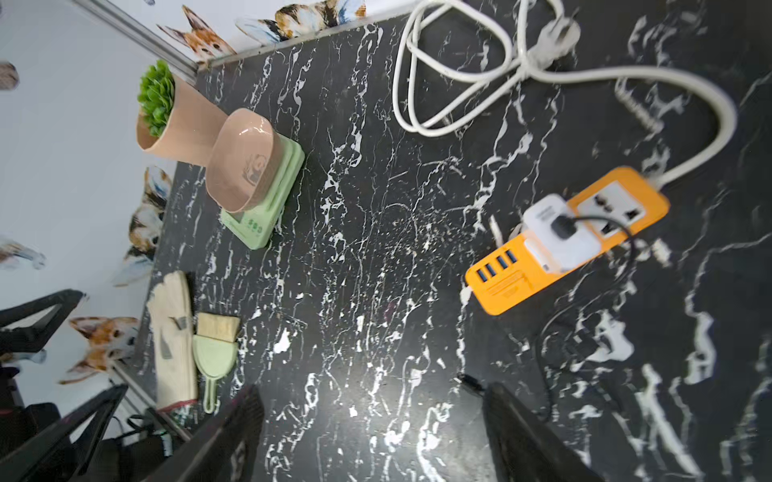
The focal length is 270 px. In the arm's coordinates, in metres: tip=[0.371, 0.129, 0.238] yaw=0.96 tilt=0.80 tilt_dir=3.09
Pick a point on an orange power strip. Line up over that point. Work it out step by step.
Orange power strip: at (508, 276)
Going straight down, the gripper lands at: (477, 333)
Offset right in the picture ~ 0.035 m
Offset up in the picture ~ 0.053 m
Picture right, in the arm's axes = (cos(yaw), sin(yaw)) = (cos(0.96), sin(0.96)) = (0.574, 0.819)
Picture up, in the arm's axes = (-sin(yaw), cos(yaw)) = (-0.819, 0.574)
Move = offset right * picture right + offset up * picture up = 0.035 * (0.574, 0.819) + 0.053 * (-0.819, 0.574) = (-0.023, 0.059) m
New position = tip + move = (0.371, 0.129) + (-0.023, 0.059) = (0.348, 0.188) m
Length of the move = sqrt((-0.023)**2 + 0.059**2) = 0.063 m
Already lined up (within 0.02 m)? 0.063 >= 0.02, so no
